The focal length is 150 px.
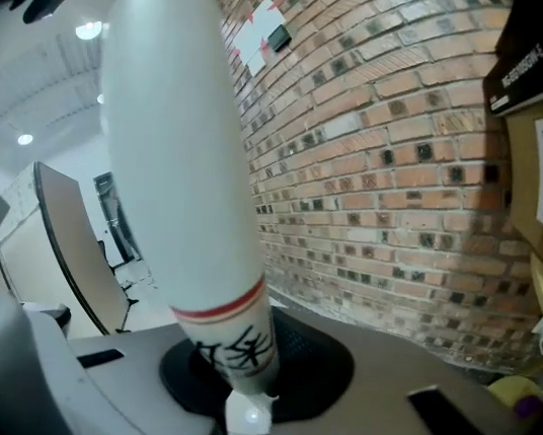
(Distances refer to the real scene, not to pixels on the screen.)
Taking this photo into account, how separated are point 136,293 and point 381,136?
9.766 ft

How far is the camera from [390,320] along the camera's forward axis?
453 millimetres

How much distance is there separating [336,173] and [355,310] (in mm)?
595

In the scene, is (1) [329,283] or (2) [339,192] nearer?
(2) [339,192]

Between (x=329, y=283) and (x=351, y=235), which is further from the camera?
(x=329, y=283)

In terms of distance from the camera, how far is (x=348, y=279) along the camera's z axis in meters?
0.568

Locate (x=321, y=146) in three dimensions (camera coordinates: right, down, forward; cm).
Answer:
(16.9, -23.9, 48.5)

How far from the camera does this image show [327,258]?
0.624 meters

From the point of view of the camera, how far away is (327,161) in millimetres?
489

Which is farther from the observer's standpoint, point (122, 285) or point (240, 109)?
point (122, 285)

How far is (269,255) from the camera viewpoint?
0.970 meters

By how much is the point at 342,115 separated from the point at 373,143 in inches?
4.81

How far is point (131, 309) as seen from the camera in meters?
1.243

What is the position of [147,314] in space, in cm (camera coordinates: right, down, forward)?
(-133.0, 103.4, 115.0)

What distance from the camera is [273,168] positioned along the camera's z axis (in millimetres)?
691

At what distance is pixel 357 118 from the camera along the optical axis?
36.8 cm

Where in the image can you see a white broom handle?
[179, 155]

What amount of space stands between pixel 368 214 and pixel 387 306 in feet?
1.227
